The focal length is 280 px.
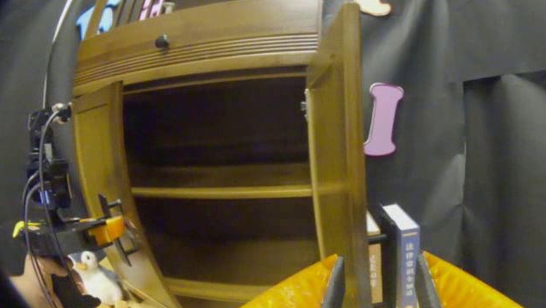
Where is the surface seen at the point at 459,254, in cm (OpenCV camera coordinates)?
(83.1, 56.2, 100.7)

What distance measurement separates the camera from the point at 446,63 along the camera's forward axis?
3.293ft

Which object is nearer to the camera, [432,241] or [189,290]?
[189,290]

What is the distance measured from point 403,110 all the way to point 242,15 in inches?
34.13

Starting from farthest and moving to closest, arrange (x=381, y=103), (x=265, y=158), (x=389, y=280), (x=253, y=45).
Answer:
(x=381, y=103) → (x=265, y=158) → (x=389, y=280) → (x=253, y=45)

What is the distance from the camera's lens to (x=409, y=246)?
1.545ft

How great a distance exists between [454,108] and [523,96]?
0.46 m

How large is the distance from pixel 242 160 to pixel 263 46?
1.640 ft

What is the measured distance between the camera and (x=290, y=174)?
61.3 cm

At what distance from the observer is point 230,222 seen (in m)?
0.90

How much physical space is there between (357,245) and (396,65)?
108.6 cm

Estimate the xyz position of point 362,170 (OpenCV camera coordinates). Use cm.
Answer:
(5.7, 1.2, 16.8)

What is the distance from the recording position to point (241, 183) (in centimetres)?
57.4

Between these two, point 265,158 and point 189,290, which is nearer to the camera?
point 189,290

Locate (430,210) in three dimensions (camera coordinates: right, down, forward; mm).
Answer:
(693, 300, 1079)

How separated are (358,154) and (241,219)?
31.01 inches

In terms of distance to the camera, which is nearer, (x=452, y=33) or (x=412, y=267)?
(x=412, y=267)

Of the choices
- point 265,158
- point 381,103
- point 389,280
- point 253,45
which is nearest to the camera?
point 253,45

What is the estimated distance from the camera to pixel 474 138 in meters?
0.89

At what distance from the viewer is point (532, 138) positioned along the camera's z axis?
530 mm

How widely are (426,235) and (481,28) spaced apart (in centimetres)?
107.9

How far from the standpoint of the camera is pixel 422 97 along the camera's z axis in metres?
1.03

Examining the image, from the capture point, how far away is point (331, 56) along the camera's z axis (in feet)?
0.68
